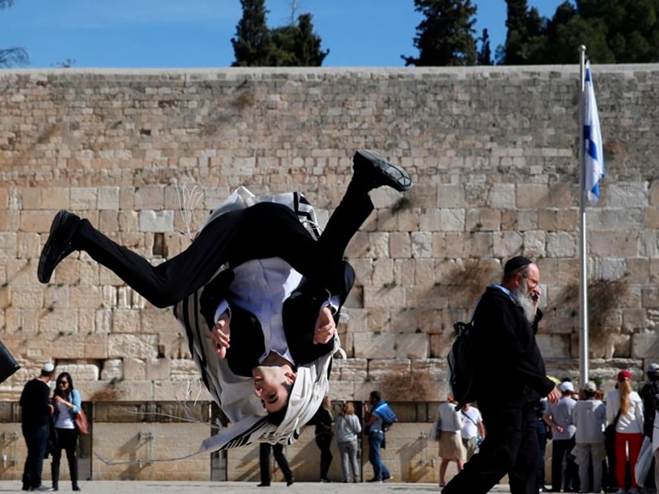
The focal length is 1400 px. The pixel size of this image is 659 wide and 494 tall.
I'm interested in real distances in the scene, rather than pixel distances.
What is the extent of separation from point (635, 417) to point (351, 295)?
19.6ft

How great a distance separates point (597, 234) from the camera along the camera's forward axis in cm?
2044

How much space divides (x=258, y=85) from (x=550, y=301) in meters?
5.38

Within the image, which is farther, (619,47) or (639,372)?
(619,47)

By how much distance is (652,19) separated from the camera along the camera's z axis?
36.7 m

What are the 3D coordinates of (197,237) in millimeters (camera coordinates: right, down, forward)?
(-530, -39, 5621)

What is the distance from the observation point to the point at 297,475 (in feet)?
59.7

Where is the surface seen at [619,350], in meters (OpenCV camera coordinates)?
(4.24, 1.51, 20.30)

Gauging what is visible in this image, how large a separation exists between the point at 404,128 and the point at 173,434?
5756 millimetres

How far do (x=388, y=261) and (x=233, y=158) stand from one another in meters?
2.76

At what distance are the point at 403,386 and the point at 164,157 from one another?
4.90 meters

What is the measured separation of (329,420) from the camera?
7.08 metres

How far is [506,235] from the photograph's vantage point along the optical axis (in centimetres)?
2048

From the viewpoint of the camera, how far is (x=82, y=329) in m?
20.6

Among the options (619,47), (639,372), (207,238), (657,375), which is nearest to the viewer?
(207,238)

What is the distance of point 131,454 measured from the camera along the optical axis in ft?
59.3

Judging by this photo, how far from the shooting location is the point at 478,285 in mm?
20267

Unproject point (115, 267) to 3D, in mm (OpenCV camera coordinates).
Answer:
(-819, 81, 5378)

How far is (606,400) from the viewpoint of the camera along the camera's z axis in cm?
1578

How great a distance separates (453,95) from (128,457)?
7.18 meters

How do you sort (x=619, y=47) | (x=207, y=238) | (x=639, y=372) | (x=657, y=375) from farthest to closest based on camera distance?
(x=619, y=47)
(x=639, y=372)
(x=657, y=375)
(x=207, y=238)

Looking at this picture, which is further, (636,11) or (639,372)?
(636,11)

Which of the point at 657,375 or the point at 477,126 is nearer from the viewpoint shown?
the point at 657,375
